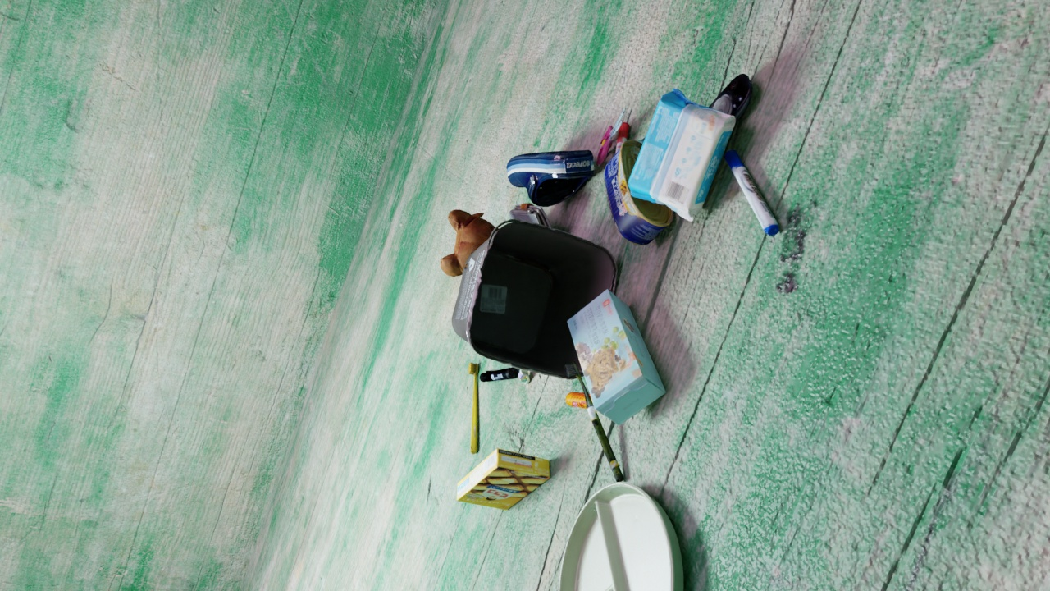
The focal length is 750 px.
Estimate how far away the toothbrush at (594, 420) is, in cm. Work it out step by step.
Edge pixels: (570, 364), (619, 481)
True span across the view ≈ 16.5 cm
Apparent span = √((619 - 570)² + (481 - 364)²) = 127 px
Depth = focal length × true span / apparent span = 750 × 16.5 / 127 = 97.4 cm
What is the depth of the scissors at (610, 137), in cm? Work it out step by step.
Edge pixels: (624, 108), (596, 167)
True span across the view ≈ 10.1 cm
Apparent span = √((624 - 596)² + (167 - 108)²) = 65 px
Depth = focal length × true span / apparent span = 750 × 10.1 / 65 = 116.5 cm
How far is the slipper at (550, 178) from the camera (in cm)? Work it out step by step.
Edge pixels: (507, 177), (594, 170)
True span across the view ≈ 14.8 cm
Apparent span = √((594 - 507)² + (177 - 170)²) = 87 px
Depth = focal length × true span / apparent span = 750 × 14.8 / 87 = 127.6 cm
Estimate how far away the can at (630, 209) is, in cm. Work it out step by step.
Edge pixels: (616, 149), (656, 238)
True span across the view ≈ 13.1 cm
Apparent span = √((656 - 616)² + (238 - 149)²) = 98 px
Depth = focal length × true span / apparent span = 750 × 13.1 / 98 = 100.3 cm
